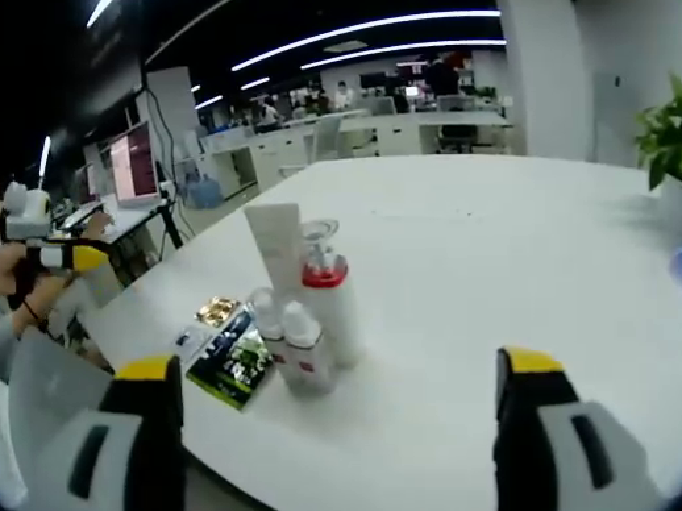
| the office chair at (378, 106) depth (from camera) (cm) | 379.1 |
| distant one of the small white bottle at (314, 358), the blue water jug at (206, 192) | blue water jug |
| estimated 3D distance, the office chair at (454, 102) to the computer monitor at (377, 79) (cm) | 217.2 |
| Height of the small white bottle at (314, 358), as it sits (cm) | 11.6 |
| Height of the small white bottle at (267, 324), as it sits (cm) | 11.9 |
